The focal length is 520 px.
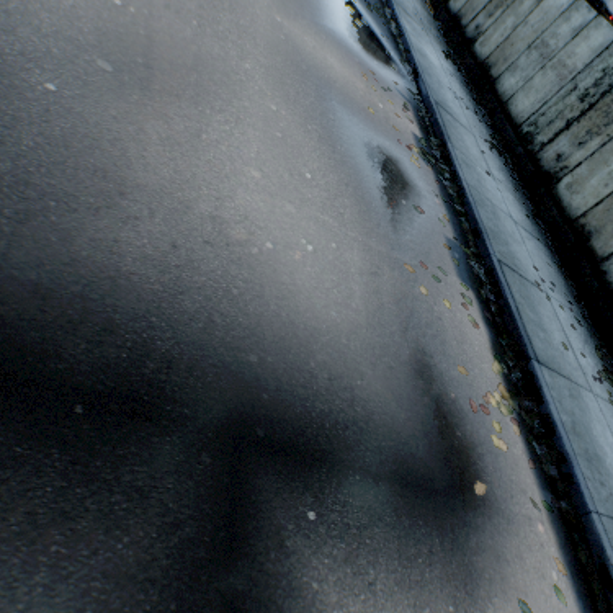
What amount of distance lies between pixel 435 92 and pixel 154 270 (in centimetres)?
955

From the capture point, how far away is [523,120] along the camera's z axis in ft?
40.1

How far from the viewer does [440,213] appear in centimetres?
746

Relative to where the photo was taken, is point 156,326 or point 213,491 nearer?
point 213,491

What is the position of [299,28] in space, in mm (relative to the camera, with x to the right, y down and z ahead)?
(-61, -4304, 8128)

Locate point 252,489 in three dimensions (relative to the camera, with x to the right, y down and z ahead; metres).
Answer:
(-0.28, 1.01, 2.98)

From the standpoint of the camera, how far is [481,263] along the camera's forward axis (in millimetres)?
7347

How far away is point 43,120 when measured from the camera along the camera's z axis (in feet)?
12.0

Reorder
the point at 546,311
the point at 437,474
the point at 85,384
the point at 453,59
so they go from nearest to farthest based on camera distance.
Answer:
the point at 85,384 < the point at 437,474 < the point at 546,311 < the point at 453,59

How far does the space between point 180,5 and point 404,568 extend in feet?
19.4

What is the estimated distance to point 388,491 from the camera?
11.8 ft

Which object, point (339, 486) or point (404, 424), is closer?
point (339, 486)

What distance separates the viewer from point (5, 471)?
7.73 feet

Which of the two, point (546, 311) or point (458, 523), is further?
point (546, 311)

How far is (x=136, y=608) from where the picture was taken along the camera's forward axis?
2.33m

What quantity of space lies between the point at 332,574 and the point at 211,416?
112cm

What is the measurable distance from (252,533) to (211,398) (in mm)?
787

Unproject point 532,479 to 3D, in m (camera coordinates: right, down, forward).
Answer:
(2.19, 1.68, 4.83)

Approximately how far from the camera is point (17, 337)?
8.89ft

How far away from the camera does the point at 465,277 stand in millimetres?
6669

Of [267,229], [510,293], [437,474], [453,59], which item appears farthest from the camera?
[453,59]

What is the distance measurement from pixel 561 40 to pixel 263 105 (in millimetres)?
10349

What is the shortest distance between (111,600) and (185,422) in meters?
0.90
